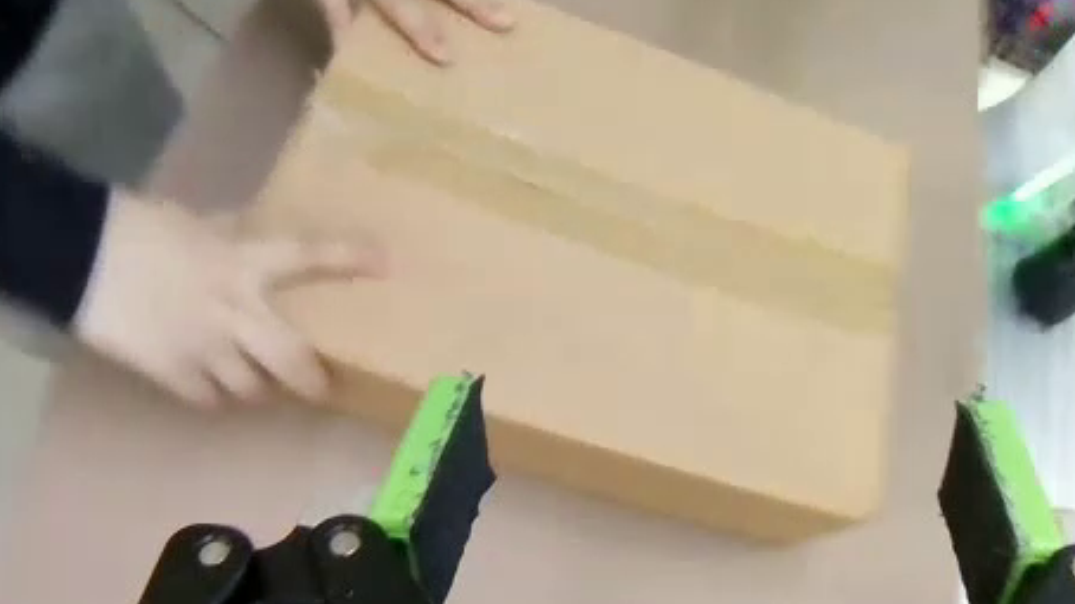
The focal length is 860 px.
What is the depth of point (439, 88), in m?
0.472
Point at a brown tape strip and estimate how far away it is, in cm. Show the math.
Pixel: (557, 195)
Opposite edges: (311, 105), (893, 311)
Apparent span = √((893 − 311)² + (311 − 105)²) = 617 px
True span ≈ 35.0 cm
Depth = focal length × true span ÷ apparent span = 860 × 35.0 ÷ 617 = 48.8 cm
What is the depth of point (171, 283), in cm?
35.5
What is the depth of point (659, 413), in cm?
41.8
